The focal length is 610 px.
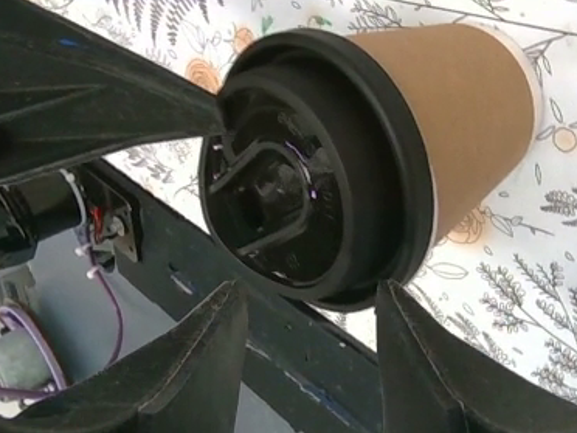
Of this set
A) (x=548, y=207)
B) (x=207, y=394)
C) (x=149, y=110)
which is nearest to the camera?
(x=207, y=394)

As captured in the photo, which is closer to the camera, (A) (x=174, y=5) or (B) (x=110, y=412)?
(B) (x=110, y=412)

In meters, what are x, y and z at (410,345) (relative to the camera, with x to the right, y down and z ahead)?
(0.020, 0.021, 0.100)

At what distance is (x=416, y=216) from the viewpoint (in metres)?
0.162

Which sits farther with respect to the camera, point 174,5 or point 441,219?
point 174,5

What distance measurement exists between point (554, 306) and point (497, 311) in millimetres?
30

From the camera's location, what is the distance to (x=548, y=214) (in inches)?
9.41

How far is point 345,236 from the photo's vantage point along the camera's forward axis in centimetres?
16.4

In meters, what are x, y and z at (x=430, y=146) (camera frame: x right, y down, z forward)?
(0.039, -0.019, 0.165)

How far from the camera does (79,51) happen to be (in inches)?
6.40

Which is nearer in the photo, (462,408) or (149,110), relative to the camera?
(462,408)

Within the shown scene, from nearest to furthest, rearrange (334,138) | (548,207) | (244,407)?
(334,138)
(548,207)
(244,407)

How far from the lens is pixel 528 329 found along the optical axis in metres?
0.269

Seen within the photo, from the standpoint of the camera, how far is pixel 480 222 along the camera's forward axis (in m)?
0.266

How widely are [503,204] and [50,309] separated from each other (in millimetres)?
784

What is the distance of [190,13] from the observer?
366mm

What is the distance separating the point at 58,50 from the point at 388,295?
0.349 ft

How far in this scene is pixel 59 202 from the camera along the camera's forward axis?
56.7cm

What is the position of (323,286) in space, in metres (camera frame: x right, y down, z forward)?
(0.010, 0.020, 0.175)

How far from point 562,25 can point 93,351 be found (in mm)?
731

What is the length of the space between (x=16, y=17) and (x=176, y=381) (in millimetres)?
111

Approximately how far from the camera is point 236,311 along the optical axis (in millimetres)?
133
